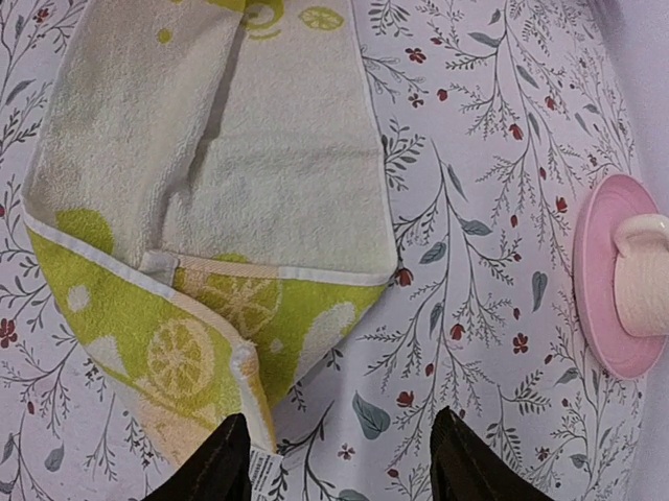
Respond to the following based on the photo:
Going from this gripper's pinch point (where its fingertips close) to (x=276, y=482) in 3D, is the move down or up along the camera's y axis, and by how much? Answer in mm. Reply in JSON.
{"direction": "down", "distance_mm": 88}

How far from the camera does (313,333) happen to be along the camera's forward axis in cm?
18.8

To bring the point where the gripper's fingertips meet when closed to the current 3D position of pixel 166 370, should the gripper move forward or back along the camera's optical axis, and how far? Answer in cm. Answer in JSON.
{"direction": "forward", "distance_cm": 5.6}

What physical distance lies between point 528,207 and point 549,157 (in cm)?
6.2

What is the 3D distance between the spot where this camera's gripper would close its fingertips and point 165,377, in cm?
9.9

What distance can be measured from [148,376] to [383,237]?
0.15 meters

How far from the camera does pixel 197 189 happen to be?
7.60 inches

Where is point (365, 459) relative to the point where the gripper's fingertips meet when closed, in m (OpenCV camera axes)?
(0.017, 0.079, 0.101)

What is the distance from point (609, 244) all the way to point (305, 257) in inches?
11.22

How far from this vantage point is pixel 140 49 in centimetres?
19.4

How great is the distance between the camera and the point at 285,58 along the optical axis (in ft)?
0.72

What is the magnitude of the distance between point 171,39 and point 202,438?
0.25 m

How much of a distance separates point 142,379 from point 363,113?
20.5cm

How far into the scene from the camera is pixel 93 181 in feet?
0.58

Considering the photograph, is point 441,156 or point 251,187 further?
point 441,156

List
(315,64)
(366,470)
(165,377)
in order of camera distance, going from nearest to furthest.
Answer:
(165,377)
(366,470)
(315,64)

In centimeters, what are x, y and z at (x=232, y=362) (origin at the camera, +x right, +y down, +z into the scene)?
(-3.7, 4.1, 12.0)

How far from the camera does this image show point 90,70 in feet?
0.60

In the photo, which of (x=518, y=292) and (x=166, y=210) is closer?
(x=166, y=210)

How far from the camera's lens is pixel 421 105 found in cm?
24.1

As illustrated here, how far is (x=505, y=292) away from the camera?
0.24 meters

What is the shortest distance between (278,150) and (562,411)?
0.30m

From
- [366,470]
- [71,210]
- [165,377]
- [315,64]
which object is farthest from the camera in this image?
[315,64]

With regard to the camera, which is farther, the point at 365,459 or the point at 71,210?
the point at 365,459

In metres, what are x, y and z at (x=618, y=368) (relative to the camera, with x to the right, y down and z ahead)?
(0.257, 0.110, 0.241)

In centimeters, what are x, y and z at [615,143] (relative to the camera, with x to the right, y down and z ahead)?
(31.9, -12.0, 30.9)

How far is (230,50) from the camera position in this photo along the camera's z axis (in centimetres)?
21.0
